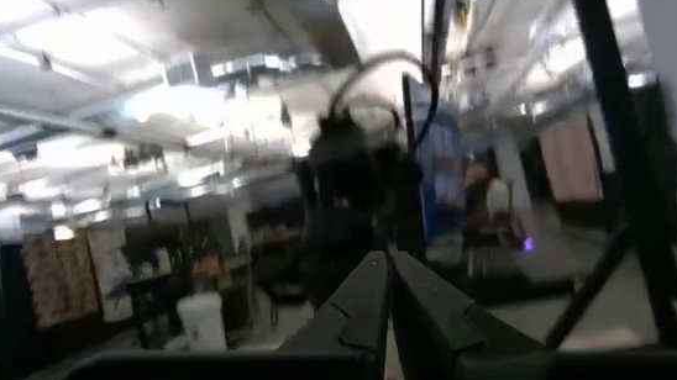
What is the Euclidean distance between the spot at pixel 35,75 and the spot at pixel 169,320 (m)?
2.56

Checking: how far is the spot at pixel 74,11 from my camera right now (m)?
2.81

What depth does the camera see the spot at pixel 35,75 at (m)?
3.37

